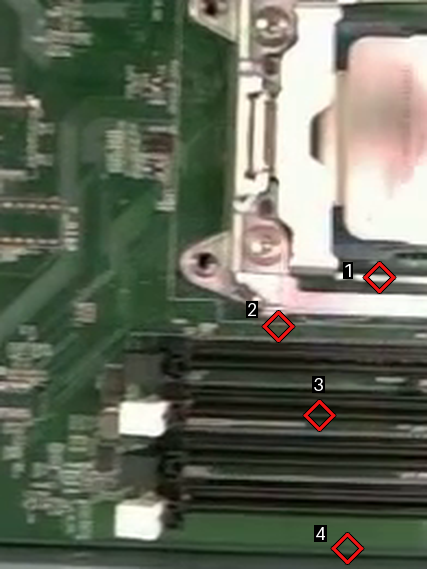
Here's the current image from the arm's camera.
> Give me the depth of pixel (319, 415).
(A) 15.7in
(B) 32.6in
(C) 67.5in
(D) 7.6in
D
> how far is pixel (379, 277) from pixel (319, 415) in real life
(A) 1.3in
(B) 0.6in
A
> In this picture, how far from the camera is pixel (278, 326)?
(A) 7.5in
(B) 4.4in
A
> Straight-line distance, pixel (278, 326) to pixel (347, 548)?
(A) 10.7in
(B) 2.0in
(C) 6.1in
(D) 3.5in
B
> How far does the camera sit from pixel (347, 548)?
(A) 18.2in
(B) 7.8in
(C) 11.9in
B
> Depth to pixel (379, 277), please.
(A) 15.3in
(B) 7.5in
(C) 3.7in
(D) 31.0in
B
